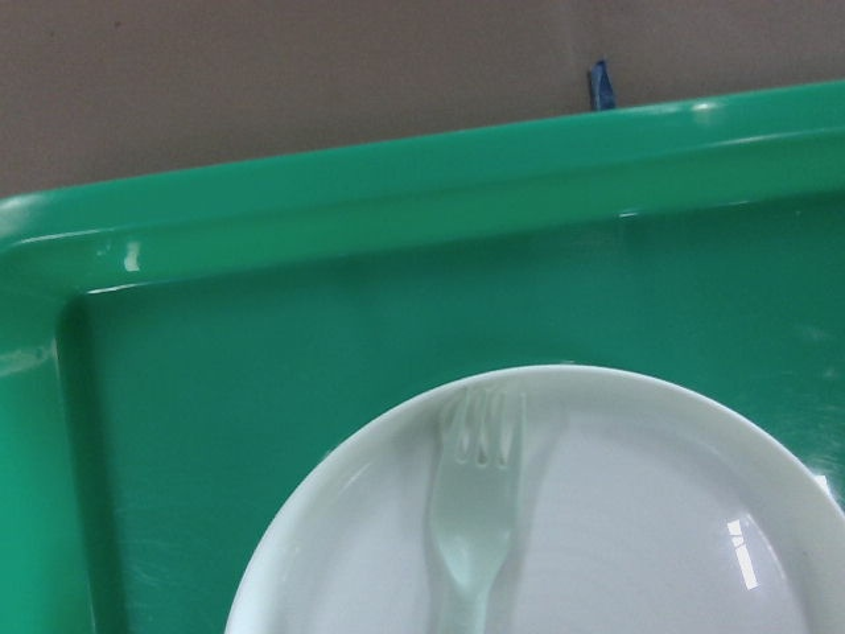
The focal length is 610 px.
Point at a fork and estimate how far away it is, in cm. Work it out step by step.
Pixel: (477, 485)
Opposite edges: (429, 507), (516, 514)
Span in the image = √((516 − 429)² + (514 − 507)²) = 87 px
Physical span ≈ 2.6 cm
Depth = focal length × physical span ÷ span in the image = 610 × 2.6 ÷ 87 = 18.2 cm
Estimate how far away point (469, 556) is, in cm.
18.0
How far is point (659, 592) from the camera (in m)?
0.180
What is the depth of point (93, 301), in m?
0.191
